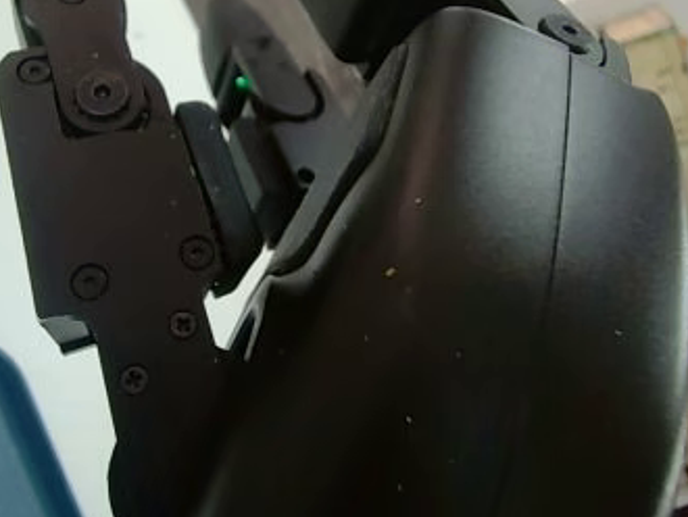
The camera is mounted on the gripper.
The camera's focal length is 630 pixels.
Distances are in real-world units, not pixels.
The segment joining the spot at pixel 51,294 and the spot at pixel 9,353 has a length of 22.0 centimetres.
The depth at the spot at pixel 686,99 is 257.0 centimetres.
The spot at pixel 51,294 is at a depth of 7.0 centimetres.
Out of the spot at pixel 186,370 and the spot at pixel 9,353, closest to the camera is the spot at pixel 186,370.
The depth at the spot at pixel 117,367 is 7.0 centimetres.
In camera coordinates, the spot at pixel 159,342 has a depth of 7.1 centimetres.
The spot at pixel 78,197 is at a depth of 7.4 centimetres.
